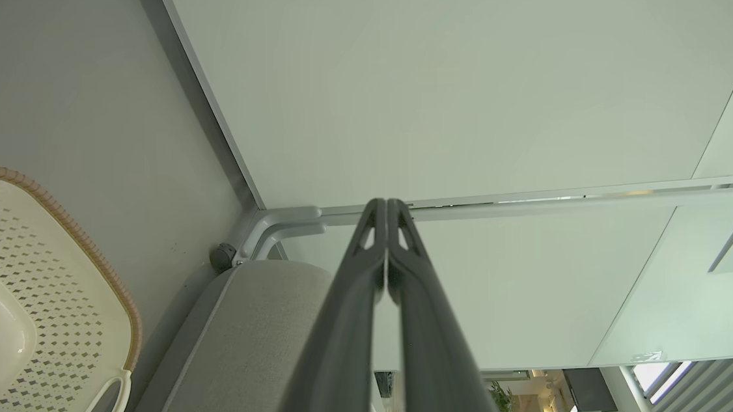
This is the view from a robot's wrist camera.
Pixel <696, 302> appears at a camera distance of 108 cm.
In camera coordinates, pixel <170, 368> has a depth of 56 cm.
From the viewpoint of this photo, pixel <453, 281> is 109 cm away.
